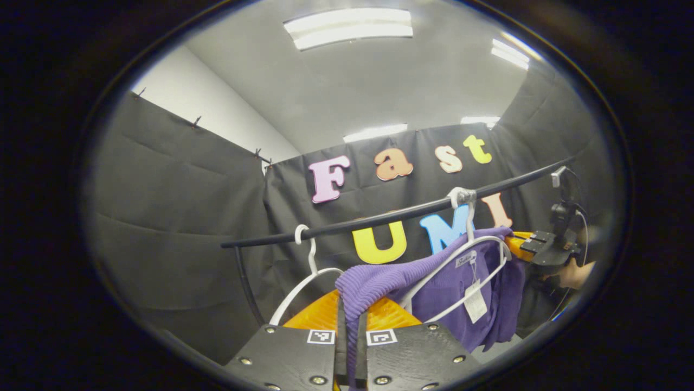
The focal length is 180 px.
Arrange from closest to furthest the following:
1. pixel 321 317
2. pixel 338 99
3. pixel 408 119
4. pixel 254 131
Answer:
pixel 321 317, pixel 254 131, pixel 338 99, pixel 408 119

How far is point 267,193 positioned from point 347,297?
1.202m

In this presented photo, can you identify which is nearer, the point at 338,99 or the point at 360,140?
the point at 360,140

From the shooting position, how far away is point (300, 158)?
1.241m

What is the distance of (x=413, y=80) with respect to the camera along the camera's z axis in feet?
5.217

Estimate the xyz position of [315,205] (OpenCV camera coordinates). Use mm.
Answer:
(-190, 56, 1064)

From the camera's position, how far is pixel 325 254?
0.932 m

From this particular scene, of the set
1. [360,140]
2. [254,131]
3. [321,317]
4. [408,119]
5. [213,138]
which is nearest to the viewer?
[321,317]

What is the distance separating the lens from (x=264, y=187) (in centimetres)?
118.8

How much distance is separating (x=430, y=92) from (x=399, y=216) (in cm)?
251.9

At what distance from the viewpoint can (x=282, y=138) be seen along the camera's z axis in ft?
7.599

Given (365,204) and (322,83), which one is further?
(322,83)

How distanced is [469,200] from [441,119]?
296.1cm

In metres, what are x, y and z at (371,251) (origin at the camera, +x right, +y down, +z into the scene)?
(0.134, 0.321, 0.870)

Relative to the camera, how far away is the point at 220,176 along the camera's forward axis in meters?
0.829

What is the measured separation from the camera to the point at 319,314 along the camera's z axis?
0.079 m

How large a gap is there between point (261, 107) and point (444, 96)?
2.571 metres

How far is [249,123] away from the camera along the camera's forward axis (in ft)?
5.067

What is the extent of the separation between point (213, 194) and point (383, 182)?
99.6 centimetres

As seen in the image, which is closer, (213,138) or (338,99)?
(213,138)

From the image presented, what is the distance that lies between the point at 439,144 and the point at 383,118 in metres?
1.659

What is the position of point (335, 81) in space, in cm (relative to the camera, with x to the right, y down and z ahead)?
(-13.2, -157.8, 164.6)

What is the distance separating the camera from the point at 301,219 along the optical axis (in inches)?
41.08
